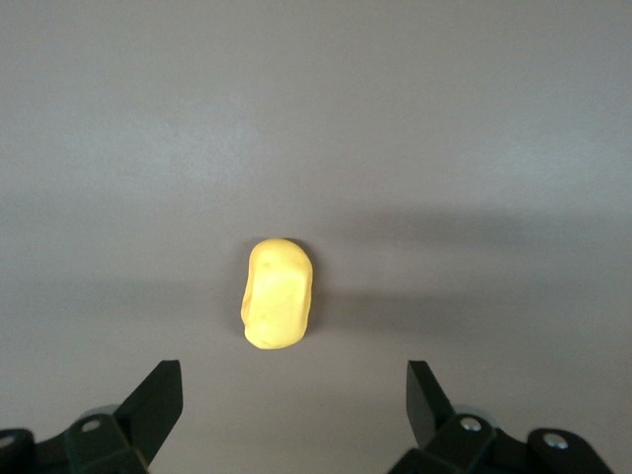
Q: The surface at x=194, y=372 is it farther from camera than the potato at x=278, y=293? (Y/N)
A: Y
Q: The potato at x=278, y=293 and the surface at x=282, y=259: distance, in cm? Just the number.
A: 2.6
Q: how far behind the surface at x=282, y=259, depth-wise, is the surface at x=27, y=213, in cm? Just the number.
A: 5.8
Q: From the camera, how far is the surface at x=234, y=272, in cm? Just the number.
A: 34.2
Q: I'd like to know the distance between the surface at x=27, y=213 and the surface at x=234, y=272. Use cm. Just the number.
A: 19.3
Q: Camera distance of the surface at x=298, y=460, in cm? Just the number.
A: 36.2
